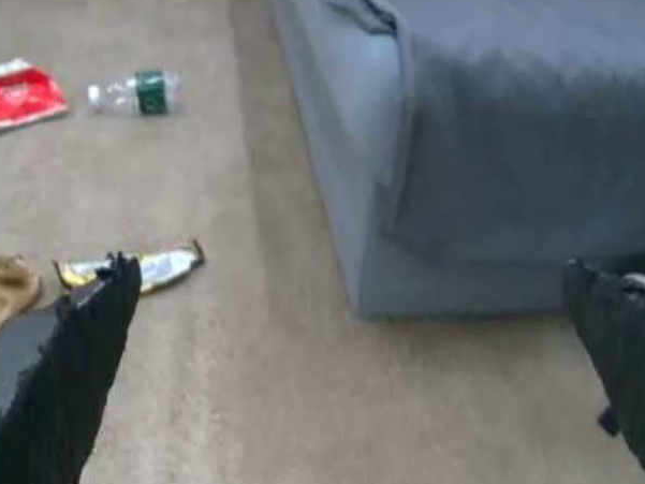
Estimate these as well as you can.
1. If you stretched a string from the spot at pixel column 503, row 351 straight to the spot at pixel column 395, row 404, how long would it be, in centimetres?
It comes to 18.8 centimetres.
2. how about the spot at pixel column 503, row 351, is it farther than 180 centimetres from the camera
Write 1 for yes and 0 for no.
0
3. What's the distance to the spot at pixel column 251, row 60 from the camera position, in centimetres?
Close to 131.9 centimetres.
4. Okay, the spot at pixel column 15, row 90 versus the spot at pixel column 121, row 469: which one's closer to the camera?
The spot at pixel column 121, row 469 sits closer.
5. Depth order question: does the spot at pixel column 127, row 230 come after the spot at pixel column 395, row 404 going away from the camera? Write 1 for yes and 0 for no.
1
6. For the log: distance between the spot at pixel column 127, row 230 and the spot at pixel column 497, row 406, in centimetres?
I get 58.2 centimetres.
